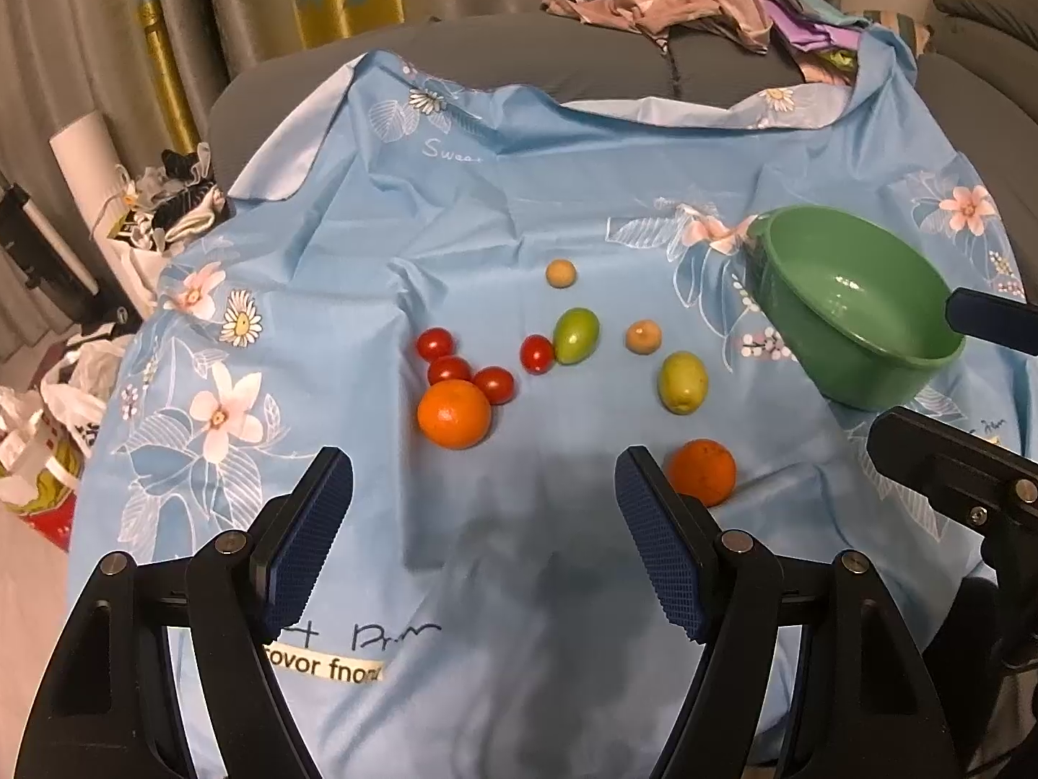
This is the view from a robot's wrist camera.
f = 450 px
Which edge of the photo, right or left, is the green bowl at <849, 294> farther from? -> Left.
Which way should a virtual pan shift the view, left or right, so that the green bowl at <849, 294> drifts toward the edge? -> Left.
